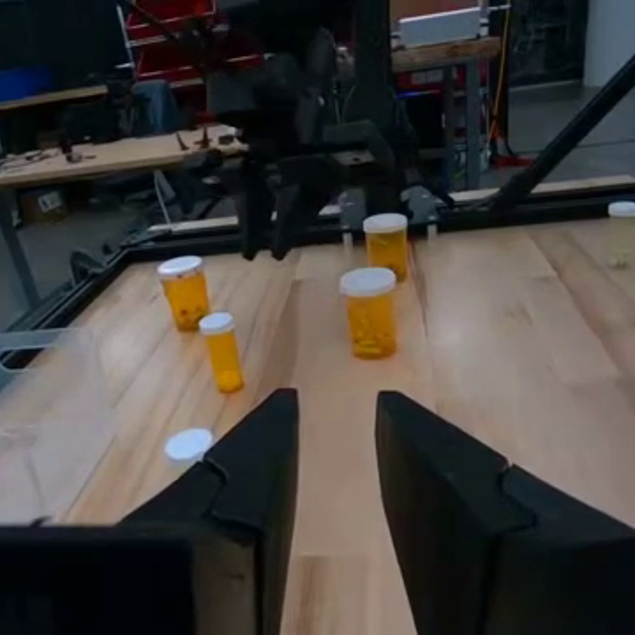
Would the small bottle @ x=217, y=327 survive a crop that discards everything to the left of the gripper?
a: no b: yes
a
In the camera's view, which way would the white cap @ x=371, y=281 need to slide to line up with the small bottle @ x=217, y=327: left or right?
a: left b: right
a
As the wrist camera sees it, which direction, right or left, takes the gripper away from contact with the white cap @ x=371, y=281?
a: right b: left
b
